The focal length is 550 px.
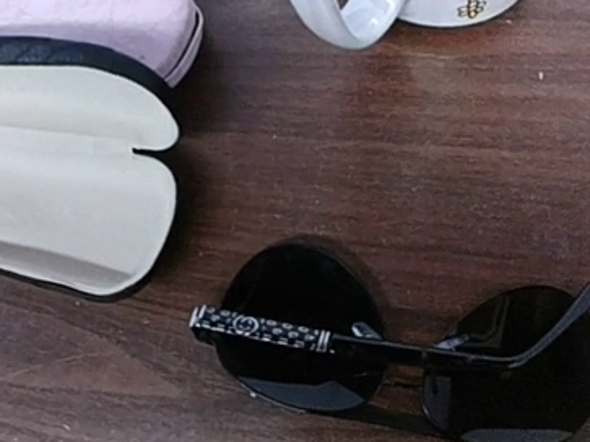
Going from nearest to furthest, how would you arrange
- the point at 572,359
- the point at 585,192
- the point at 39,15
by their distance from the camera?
1. the point at 572,359
2. the point at 585,192
3. the point at 39,15

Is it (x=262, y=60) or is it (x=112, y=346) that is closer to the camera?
(x=112, y=346)

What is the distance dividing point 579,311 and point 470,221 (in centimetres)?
5.0

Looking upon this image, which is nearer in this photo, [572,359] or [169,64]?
[572,359]

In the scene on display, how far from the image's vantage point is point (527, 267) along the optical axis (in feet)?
0.598

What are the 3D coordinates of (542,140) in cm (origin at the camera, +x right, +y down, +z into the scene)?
(9.4, -3.0, 19.4)

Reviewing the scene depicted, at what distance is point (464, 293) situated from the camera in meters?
0.184

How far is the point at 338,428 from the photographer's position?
0.178m

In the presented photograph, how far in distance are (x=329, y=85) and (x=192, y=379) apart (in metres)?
0.125

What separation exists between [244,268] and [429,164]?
0.077 m

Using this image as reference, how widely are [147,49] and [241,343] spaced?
0.381 ft

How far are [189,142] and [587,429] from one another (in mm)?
186

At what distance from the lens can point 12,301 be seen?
0.213 metres

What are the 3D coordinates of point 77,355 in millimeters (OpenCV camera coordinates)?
(-85, 53, 201)

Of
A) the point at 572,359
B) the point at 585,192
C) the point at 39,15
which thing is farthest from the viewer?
the point at 39,15

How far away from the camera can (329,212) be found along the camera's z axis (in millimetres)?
201

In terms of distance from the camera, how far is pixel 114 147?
0.207 metres

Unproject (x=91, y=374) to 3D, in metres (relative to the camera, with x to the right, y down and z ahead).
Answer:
(-0.077, 0.060, 0.197)

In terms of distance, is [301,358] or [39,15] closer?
[301,358]

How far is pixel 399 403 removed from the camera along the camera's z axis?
0.176 meters

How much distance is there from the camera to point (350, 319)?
0.181 m

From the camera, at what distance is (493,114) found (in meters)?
0.201

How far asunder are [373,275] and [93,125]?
119 millimetres
